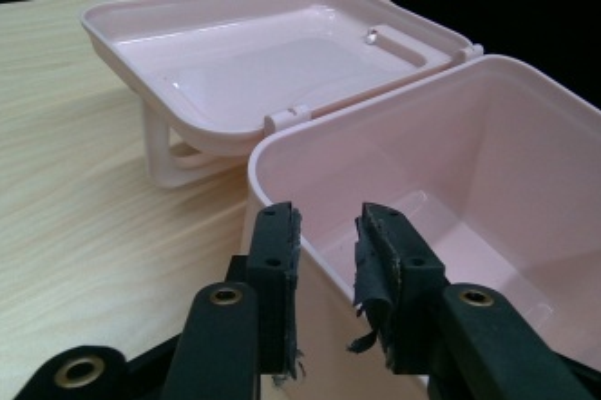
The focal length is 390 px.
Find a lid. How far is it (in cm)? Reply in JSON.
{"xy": [243, 67], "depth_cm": 25.6}
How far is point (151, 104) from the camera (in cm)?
20.6
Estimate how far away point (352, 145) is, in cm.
20.7
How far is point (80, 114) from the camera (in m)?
0.316
